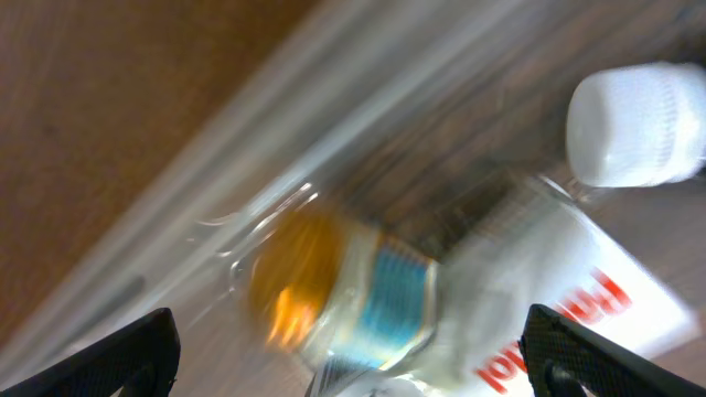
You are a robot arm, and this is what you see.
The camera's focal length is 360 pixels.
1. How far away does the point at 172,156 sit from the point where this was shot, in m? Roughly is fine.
0.16 meters
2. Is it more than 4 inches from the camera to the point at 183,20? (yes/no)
yes
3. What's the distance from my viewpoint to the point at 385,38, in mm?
125 millimeters
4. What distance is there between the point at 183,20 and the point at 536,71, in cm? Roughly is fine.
13 centimeters
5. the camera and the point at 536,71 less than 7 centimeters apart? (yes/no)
no
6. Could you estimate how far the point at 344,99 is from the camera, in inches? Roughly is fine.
5 inches
